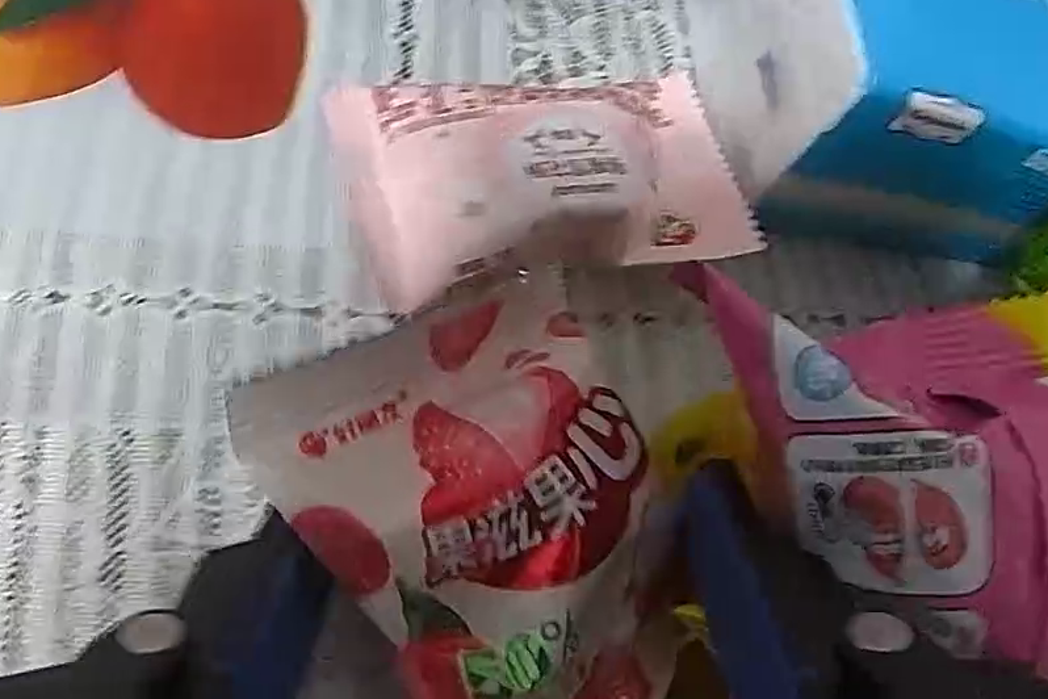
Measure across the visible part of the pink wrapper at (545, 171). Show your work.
Physical span ≈ 7.6 cm
Edge pixels: (348, 205), (717, 143)
Span in the image = √((717 - 348)² + (205 - 143)²) = 374 px
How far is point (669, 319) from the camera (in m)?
0.156
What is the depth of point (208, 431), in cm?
12.5
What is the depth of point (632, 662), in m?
0.104
